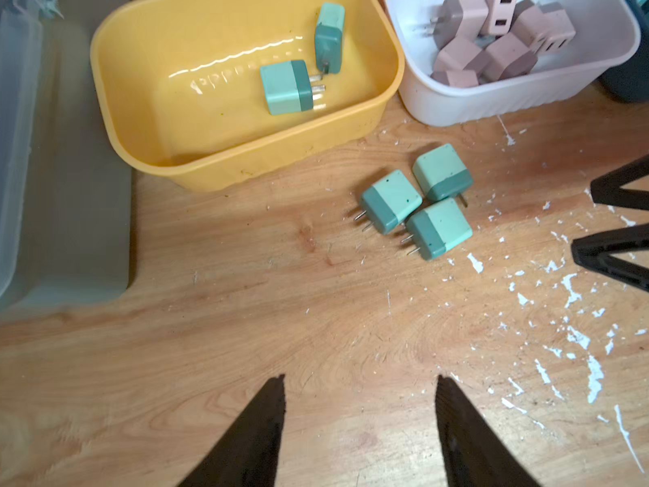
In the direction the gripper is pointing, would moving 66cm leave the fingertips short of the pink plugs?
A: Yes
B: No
B
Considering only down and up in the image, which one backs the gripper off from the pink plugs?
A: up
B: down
B
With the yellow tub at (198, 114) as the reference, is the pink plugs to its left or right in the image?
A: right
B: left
A
